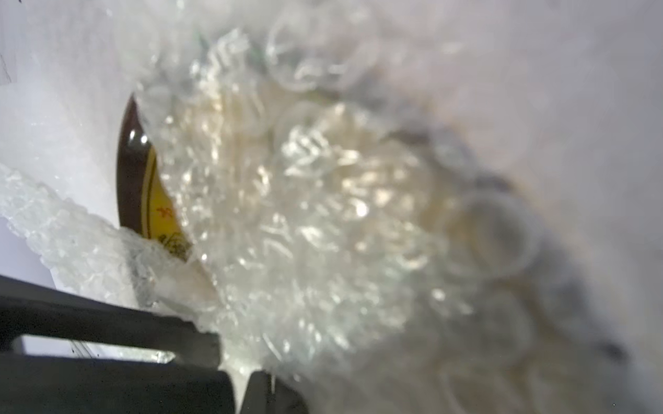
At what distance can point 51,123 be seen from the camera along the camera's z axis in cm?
21.2

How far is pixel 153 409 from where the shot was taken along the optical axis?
0.087 meters

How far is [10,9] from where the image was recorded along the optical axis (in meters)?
0.193

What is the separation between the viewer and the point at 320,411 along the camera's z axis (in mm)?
80

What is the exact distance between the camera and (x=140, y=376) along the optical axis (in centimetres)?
8.5
